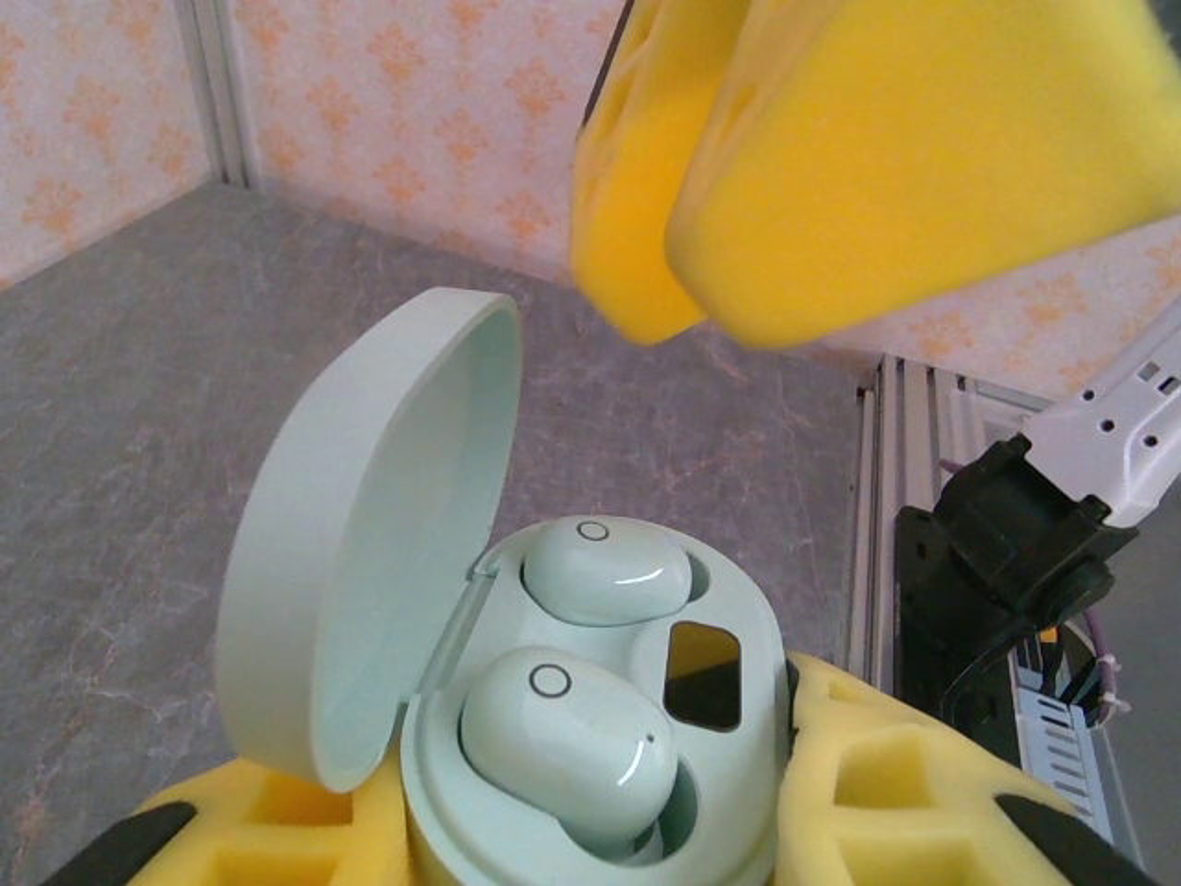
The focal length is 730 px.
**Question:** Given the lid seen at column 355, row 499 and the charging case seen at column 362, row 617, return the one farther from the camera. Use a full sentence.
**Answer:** Of the lid seen at column 355, row 499 and the charging case seen at column 362, row 617, the more distant from the viewpoint is the charging case.

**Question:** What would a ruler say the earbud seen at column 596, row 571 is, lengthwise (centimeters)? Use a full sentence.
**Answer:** Judging from the image, the earbud seen at column 596, row 571 is about 2.1 centimeters long.

